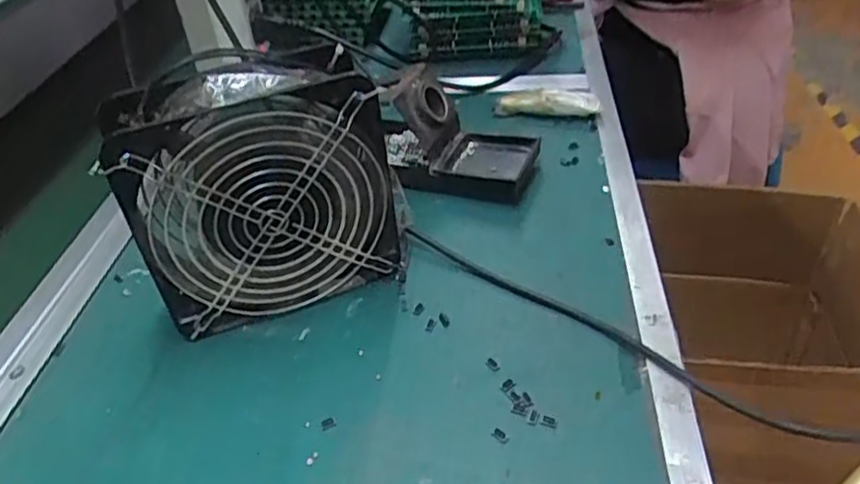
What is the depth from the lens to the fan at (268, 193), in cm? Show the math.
Edges: (98, 166), (374, 84)
Physical span parallel to the image plane ≈ 17.6 cm
Apparent span = √((374 - 98)² + (166 - 84)²) = 288 px
Focal length ≈ 670 px
Distance from the camera = focal length × physical span / apparent span = 670 × 17.6 / 288 = 40.9 cm
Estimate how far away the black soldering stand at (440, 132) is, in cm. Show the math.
Edges: (381, 95), (524, 191)
Physical span parallel to the image plane ≈ 13.4 cm
Apparent span = √((524 - 381)² + (191 - 95)²) = 172 px
Distance from the camera = focal length × physical span / apparent span = 670 × 13.4 / 172 = 52.2 cm
